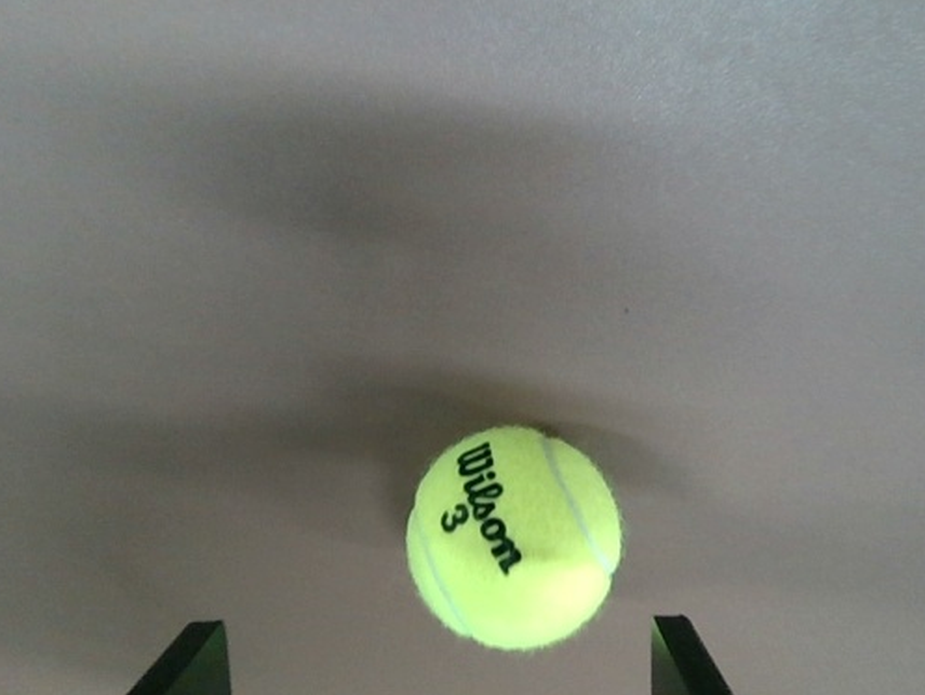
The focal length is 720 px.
Would a ruler show the yellow-green tennis ball located at <514, 518> as wider than 4 inches? Write 1 for yes and 0 for no. -> 0
